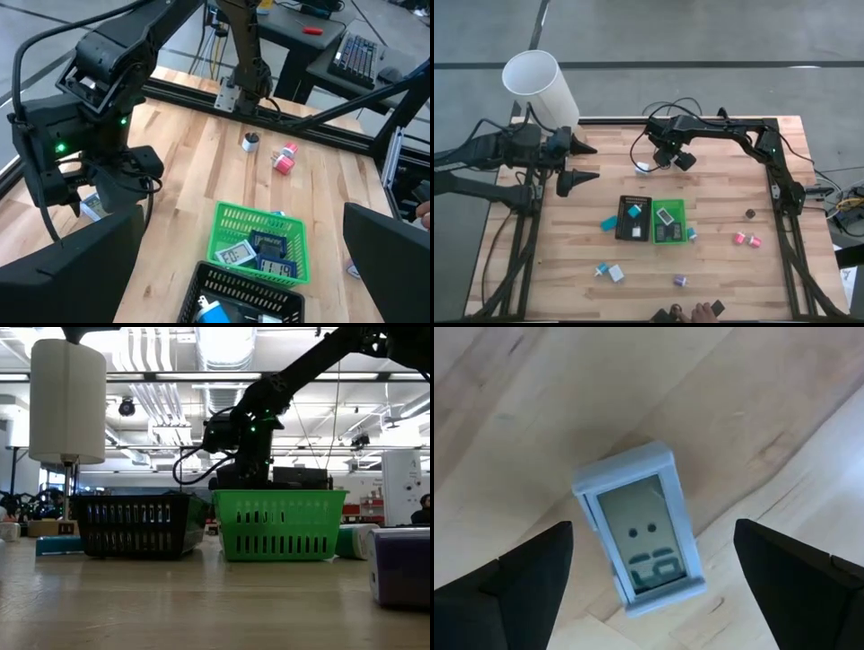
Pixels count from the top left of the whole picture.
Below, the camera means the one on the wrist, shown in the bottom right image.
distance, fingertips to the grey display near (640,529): 1.0 cm.
